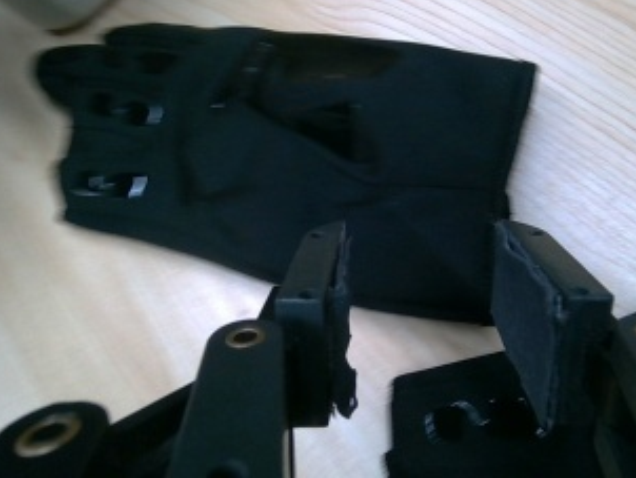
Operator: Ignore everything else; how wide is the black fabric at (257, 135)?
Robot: 9.3 centimeters
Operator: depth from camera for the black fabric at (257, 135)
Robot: 16.4 centimeters
